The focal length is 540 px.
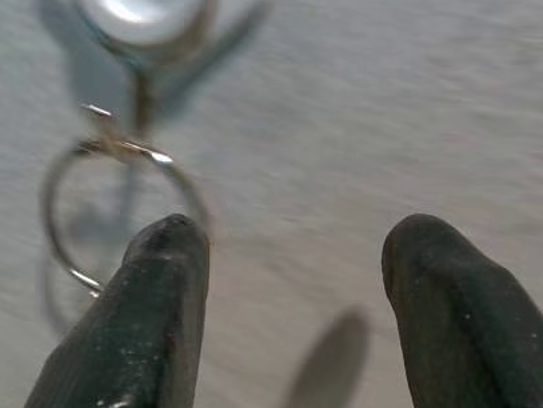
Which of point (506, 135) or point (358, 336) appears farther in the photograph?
point (358, 336)

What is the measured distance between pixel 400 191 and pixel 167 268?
6.1 centimetres

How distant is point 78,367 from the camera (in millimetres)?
59

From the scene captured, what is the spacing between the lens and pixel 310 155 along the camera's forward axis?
0.120m

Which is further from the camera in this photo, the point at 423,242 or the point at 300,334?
the point at 300,334

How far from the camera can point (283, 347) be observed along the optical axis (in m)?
0.137

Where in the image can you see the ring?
(108, 216)

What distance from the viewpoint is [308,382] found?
0.456 feet

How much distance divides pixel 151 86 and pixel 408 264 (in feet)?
0.220

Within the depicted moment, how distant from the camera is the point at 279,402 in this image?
143 mm

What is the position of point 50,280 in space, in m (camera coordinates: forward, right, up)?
(0.146, -0.061, -0.021)

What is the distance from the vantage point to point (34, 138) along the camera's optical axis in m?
0.133

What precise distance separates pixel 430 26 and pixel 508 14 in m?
0.014

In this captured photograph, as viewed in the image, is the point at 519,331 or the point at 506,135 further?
the point at 506,135

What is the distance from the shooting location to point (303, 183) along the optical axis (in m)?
0.122

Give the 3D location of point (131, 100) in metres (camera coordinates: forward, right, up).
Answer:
(0.123, -0.032, 0.024)

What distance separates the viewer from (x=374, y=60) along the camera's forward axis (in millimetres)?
110
